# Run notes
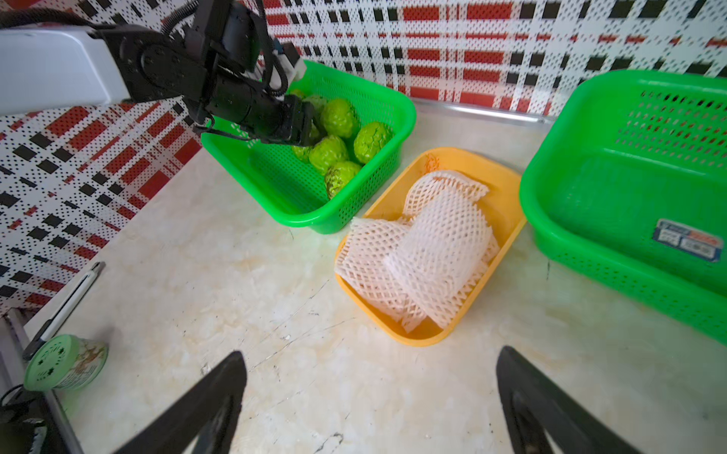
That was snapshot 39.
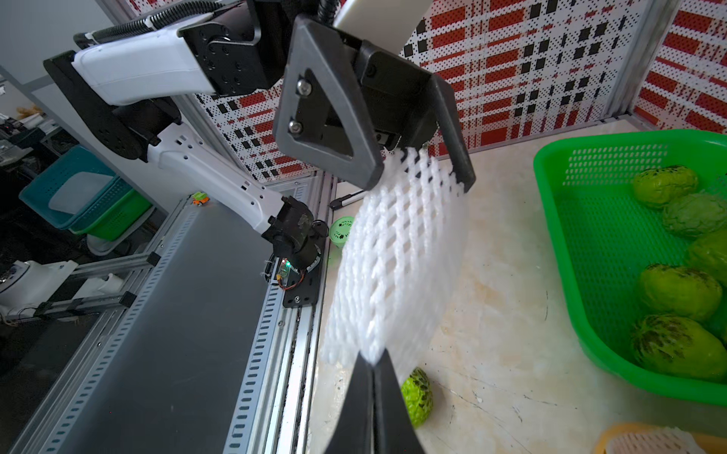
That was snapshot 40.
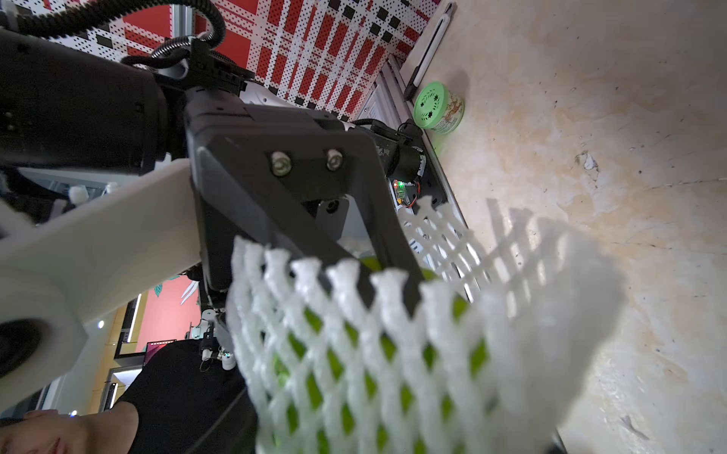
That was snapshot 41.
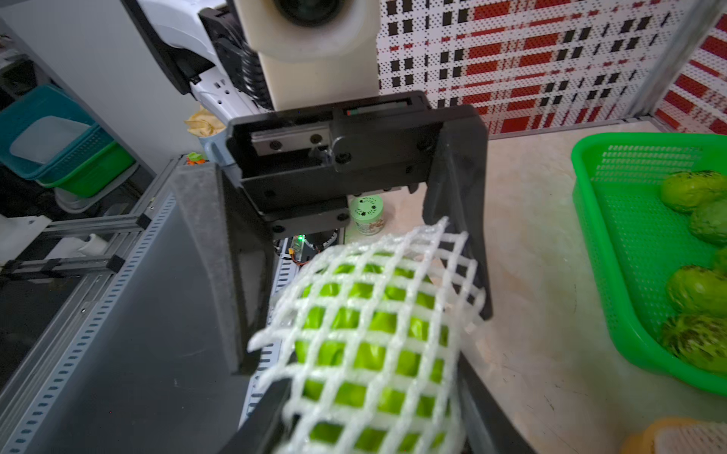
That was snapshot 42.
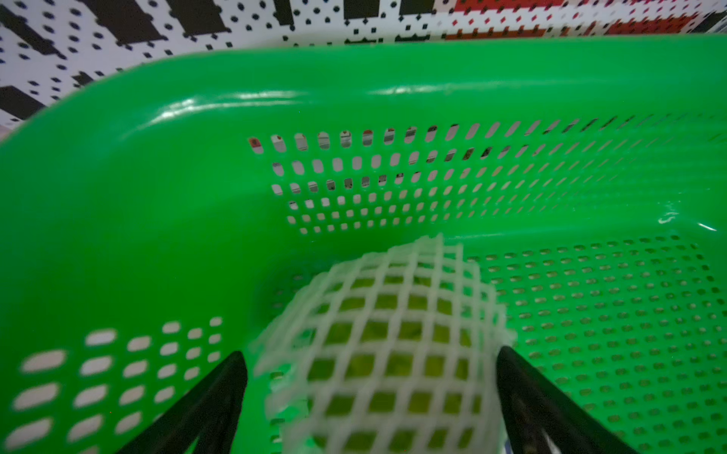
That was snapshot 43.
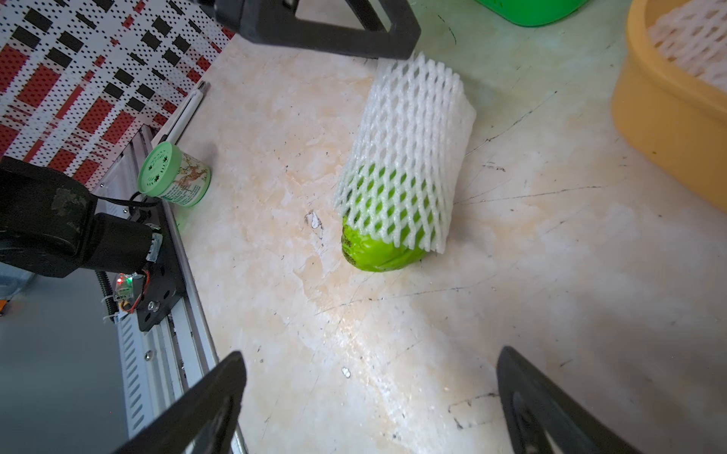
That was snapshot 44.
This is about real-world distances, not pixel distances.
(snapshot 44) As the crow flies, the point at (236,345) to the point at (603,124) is 33.8 centimeters.
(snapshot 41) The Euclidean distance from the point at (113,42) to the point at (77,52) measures 60.9 centimeters.
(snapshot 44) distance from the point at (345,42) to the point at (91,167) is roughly 65.4 centimeters
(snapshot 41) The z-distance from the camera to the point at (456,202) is 40.5 centimeters.
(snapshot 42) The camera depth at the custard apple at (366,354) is 6.9 centimeters.
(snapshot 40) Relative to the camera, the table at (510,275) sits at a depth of 43.1 centimeters.
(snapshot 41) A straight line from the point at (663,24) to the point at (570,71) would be 7.1 centimeters long.
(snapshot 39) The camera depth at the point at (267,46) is 33.7 centimeters.
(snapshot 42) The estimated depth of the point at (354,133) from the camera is 11.1 centimeters.
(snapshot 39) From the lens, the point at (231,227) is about 48.2 centimeters away.
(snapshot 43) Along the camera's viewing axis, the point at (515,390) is 8.7 centimeters out.
